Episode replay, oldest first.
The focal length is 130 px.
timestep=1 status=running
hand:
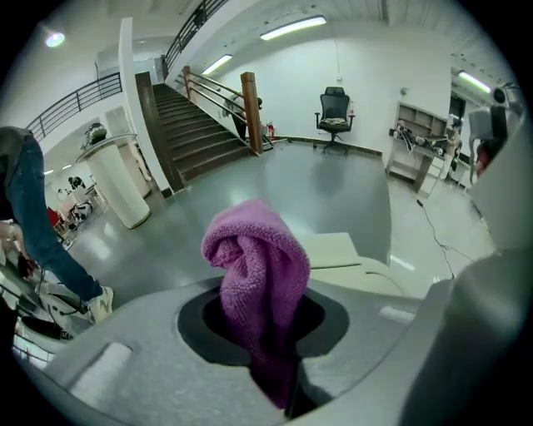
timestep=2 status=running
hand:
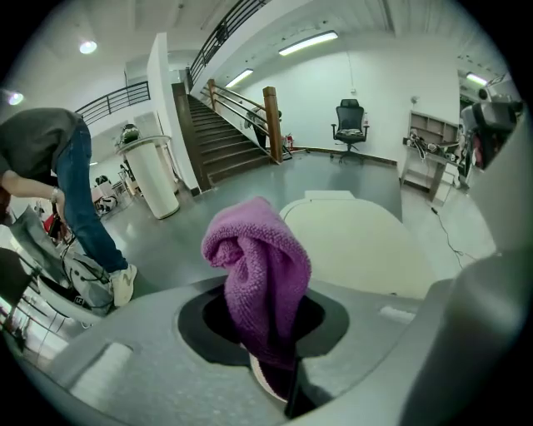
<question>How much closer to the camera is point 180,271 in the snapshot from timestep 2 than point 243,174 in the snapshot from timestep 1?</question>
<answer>0.79 m</answer>
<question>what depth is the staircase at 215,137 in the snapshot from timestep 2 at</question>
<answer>around 2.13 m</answer>
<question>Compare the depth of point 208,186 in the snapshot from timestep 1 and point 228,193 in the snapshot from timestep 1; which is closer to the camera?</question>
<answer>point 228,193 in the snapshot from timestep 1</answer>
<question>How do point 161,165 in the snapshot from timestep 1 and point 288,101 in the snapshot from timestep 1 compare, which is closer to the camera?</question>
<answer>point 161,165 in the snapshot from timestep 1</answer>
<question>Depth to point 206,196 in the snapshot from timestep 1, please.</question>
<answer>around 1.07 m</answer>
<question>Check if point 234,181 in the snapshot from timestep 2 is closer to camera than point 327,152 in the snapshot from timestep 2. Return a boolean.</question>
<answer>true</answer>
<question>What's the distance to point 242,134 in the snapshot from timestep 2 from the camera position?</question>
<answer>around 2.35 m</answer>
